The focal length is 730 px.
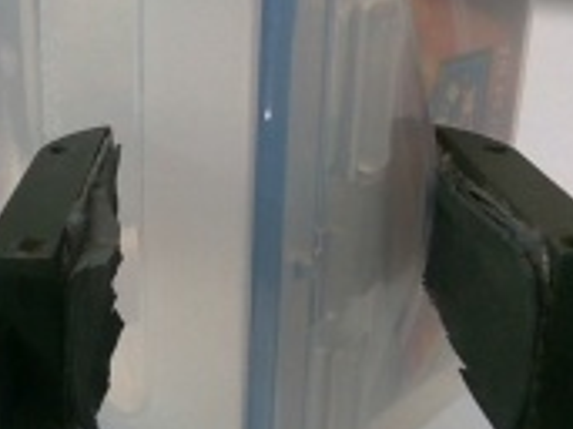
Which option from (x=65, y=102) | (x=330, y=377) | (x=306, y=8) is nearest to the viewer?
(x=306, y=8)

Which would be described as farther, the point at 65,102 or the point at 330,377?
the point at 65,102

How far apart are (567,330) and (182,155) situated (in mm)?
51

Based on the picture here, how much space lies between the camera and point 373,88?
0.09m

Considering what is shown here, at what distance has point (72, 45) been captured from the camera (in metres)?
0.13

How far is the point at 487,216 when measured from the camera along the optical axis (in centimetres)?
8.8

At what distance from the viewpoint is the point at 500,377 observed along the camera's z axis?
0.09 metres

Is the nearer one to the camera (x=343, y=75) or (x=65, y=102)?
(x=343, y=75)

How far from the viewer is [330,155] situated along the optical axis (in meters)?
0.09

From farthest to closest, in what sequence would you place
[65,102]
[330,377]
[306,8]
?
[65,102], [330,377], [306,8]

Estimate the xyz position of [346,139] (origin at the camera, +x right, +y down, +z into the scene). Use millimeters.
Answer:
(7, -9, 86)

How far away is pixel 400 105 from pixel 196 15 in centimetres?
2.8

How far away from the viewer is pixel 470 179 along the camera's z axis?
94 millimetres

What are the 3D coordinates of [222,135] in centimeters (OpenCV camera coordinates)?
(-0.8, -1.0, 9.1)

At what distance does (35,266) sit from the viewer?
0.07 metres

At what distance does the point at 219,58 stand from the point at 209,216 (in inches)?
0.81

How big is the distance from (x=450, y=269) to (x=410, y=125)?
0.02 metres

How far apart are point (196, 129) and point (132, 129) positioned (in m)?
0.02

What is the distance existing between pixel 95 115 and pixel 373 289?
60 mm

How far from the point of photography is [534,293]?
3.05 inches

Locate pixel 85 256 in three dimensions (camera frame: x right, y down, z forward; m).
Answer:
(-0.023, 0.005, 0.080)

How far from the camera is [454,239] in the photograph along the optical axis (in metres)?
0.10
